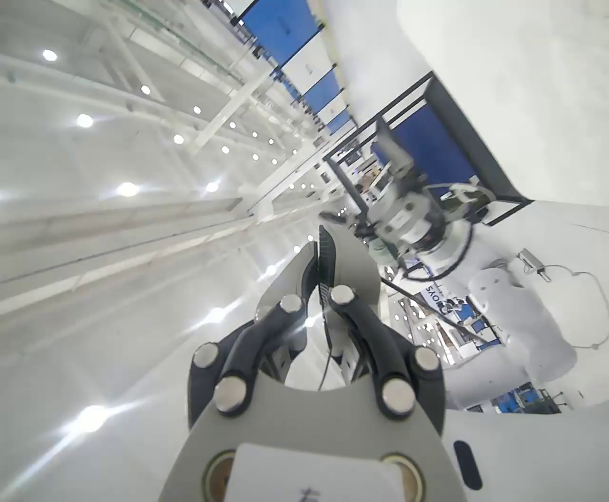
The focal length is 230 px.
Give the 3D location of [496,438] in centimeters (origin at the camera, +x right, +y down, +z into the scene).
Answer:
(26.6, 29.7, 31.1)

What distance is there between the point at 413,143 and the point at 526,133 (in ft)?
4.331

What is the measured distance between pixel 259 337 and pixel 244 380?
15 millimetres

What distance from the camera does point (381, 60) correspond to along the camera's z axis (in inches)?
111.69

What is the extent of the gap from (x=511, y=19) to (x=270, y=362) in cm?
53.2

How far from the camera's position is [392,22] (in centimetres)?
204.7

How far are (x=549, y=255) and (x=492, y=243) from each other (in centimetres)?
266.9

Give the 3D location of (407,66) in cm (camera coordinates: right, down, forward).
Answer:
(99.0, -184.0, 237.4)

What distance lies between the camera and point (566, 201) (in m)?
0.444

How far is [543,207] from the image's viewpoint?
182.3 centimetres

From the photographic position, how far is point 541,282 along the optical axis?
2527 mm

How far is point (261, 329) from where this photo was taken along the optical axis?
0.083 meters

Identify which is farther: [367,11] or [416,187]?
[367,11]

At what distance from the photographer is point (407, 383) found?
0.211 feet

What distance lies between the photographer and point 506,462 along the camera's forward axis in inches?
10.77

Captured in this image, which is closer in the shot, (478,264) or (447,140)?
(478,264)

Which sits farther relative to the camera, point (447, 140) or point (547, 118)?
point (447, 140)

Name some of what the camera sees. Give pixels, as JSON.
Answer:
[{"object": "black zip tie", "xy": [328, 340]}]
